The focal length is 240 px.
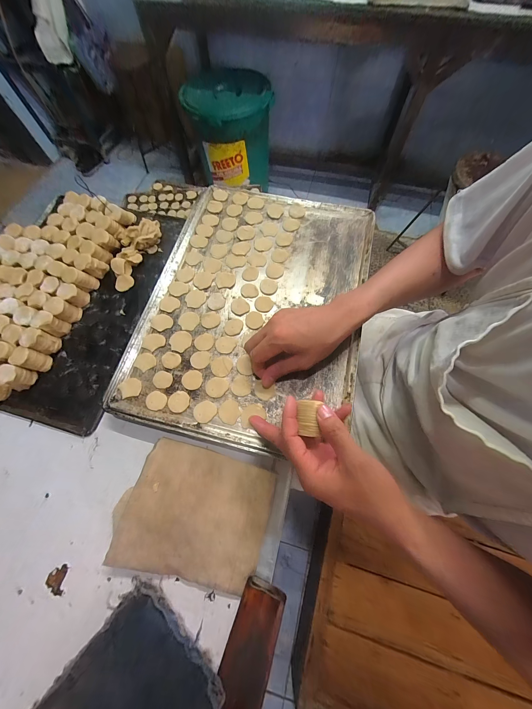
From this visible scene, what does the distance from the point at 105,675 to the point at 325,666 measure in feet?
2.63

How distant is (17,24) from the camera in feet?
4.33

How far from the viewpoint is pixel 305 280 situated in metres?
0.41

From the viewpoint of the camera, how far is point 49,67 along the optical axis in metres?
1.48

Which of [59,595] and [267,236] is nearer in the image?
[59,595]

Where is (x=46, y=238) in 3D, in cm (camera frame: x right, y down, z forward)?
(-40.8, -21.7, 44.5)

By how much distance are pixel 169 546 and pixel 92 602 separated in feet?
0.39

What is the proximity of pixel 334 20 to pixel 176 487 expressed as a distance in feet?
4.80

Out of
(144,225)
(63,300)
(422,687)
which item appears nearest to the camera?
(63,300)

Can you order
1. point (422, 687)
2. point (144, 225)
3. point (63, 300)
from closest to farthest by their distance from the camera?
point (63, 300)
point (144, 225)
point (422, 687)

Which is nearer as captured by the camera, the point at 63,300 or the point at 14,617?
the point at 14,617

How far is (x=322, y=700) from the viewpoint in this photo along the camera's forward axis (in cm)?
67.6

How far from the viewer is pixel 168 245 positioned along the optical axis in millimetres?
479

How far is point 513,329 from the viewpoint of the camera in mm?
203

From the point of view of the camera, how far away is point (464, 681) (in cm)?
69.0

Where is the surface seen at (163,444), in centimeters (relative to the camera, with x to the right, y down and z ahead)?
(-13.9, 12.2, 32.5)

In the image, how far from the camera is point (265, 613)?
10.14 inches

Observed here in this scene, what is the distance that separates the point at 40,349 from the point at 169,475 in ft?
0.99

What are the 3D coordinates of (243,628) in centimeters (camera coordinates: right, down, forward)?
(-2.4, 29.3, 25.6)

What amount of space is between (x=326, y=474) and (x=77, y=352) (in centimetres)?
42.9

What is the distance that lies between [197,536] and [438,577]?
0.808 feet

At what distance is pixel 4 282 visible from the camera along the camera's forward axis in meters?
0.41
